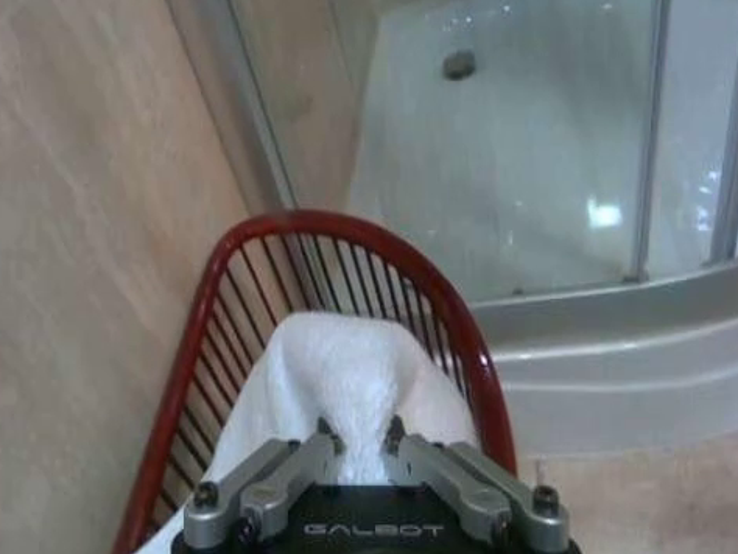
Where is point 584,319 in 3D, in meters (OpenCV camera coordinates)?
(0.228, 0.034, 0.558)

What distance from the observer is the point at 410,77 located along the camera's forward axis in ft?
1.42

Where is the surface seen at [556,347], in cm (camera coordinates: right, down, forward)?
(20.5, 5.8, 57.5)

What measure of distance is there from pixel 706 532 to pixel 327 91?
1.798 ft

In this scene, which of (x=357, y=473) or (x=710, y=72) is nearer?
(x=357, y=473)

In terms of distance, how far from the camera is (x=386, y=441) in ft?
0.52

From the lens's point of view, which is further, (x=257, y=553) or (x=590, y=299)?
(x=590, y=299)

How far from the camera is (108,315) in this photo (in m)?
0.31

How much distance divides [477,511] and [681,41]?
39.9 cm

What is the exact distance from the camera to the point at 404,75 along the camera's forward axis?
0.43 metres

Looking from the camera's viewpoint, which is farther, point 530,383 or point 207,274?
point 530,383

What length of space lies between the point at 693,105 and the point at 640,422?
0.28 metres

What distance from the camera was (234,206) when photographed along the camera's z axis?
0.46 meters

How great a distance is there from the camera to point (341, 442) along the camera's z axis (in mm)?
159

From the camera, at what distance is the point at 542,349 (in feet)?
1.90

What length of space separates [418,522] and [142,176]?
29.9cm

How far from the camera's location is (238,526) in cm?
11.9

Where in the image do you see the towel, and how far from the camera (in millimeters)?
[333,380], 171 millimeters
